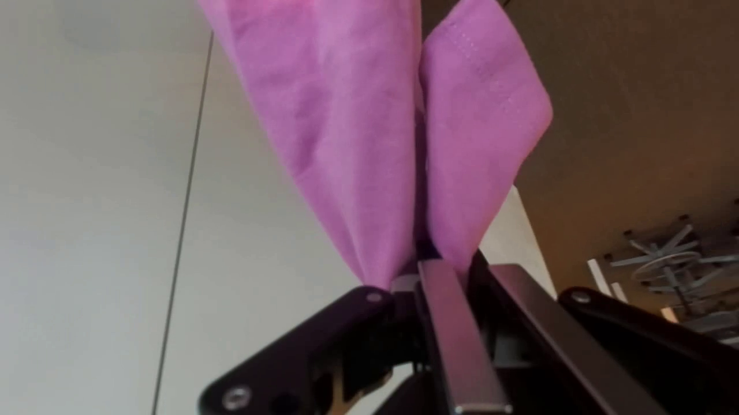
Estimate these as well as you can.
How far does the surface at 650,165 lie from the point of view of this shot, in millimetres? I'd estimate 2719 mm.
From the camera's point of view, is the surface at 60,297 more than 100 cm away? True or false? False
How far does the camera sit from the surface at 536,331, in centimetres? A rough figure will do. Close to 10 cm.
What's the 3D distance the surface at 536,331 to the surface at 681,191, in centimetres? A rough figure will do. It's about 366 cm.
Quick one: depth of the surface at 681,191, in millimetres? Maybe 3037 mm.
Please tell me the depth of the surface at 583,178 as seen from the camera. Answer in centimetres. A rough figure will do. Roughly 278 cm.
